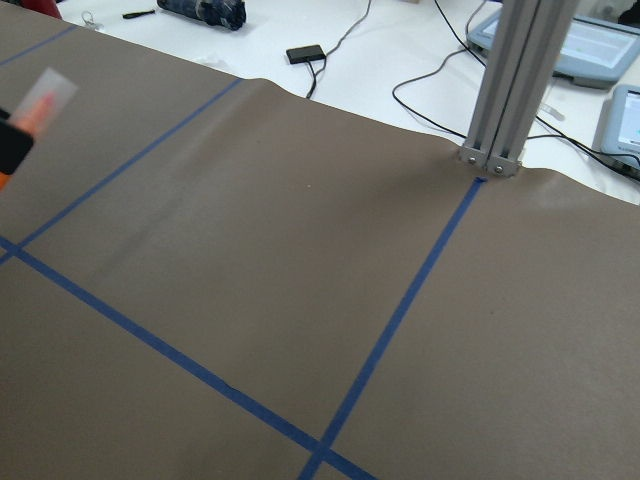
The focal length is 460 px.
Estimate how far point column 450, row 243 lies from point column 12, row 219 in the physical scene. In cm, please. 50.2 centimetres
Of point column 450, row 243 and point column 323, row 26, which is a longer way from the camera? point column 323, row 26
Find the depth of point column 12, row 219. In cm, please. 54.0 centimetres
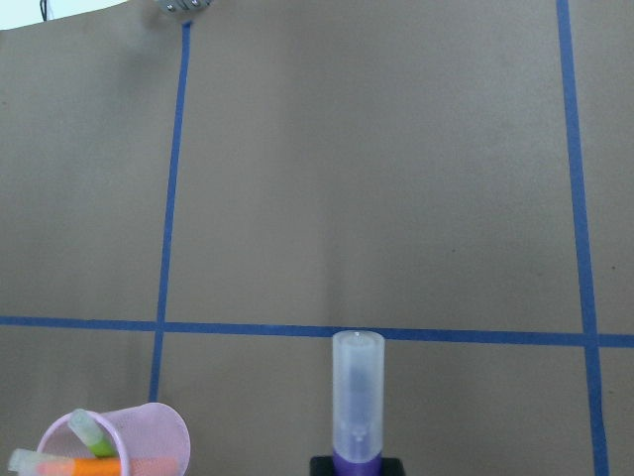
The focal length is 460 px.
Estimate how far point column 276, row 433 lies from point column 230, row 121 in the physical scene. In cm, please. 32.2 centimetres
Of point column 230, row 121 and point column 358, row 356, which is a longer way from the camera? point column 230, row 121
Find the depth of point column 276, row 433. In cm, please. 41.4 centimetres
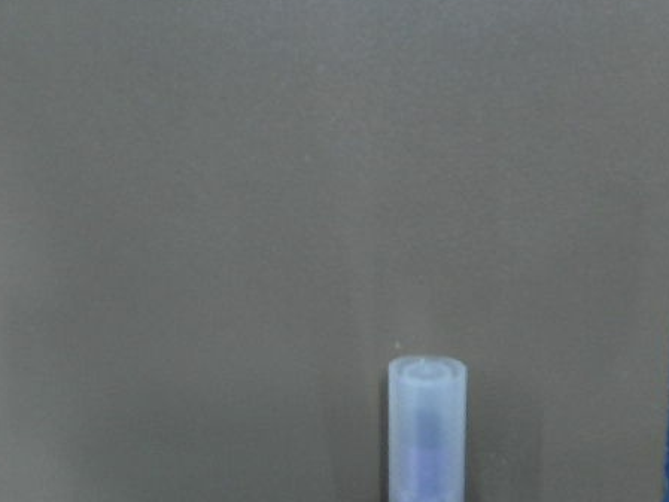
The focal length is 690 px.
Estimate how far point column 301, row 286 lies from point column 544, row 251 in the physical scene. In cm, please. 5.3 centimetres
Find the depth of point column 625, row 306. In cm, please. 14.7 centimetres
